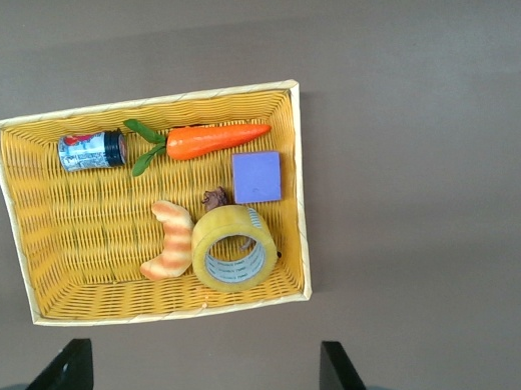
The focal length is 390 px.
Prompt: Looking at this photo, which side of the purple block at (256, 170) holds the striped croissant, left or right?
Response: left

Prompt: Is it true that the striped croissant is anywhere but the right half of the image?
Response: yes

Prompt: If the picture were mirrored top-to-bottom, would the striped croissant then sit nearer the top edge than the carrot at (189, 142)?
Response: yes

